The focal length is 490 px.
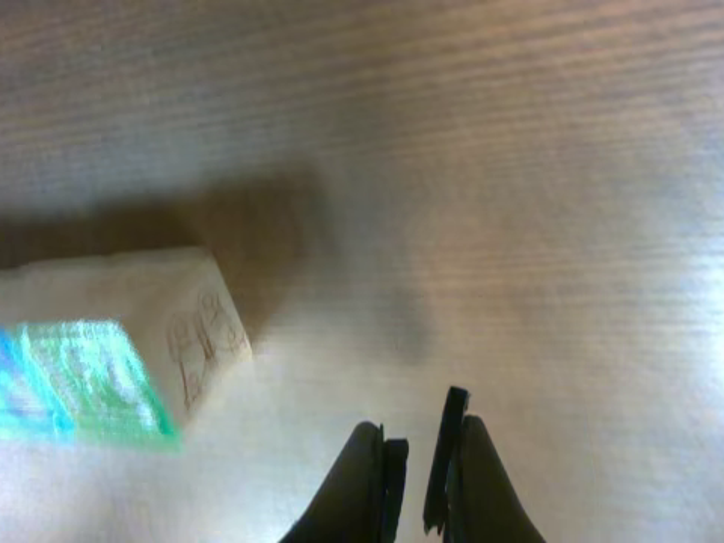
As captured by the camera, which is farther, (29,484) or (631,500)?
(29,484)

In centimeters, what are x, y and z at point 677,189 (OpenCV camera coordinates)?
(5.2, -1.3, 7.7)

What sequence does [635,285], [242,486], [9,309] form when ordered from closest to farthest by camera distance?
1. [635,285]
2. [9,309]
3. [242,486]

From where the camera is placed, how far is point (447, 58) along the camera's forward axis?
0.256 feet

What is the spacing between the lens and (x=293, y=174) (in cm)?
9.7

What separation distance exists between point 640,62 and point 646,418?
0.236 feet

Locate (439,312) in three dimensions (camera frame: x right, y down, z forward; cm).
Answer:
(1.7, 0.9, 10.3)

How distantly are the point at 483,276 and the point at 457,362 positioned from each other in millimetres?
23

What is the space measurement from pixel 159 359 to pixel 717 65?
105 millimetres

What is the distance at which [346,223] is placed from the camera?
0.325 feet

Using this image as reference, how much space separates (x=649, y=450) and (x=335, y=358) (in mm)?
74

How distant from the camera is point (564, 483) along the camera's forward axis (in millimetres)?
117

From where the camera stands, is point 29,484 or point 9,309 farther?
point 29,484

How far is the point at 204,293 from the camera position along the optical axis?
10.9 cm

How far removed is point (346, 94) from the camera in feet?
0.28

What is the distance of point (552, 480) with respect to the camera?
117 millimetres

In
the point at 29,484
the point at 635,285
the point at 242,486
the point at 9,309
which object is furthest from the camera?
the point at 29,484

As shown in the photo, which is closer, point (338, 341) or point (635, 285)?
point (635, 285)

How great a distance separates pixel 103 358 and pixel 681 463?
4.80 inches

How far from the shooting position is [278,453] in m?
0.14

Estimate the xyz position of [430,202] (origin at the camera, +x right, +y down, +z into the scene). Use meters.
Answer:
(0.013, -0.013, 0.091)

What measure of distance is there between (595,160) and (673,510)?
0.290 feet

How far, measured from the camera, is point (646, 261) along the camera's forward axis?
3.32 inches
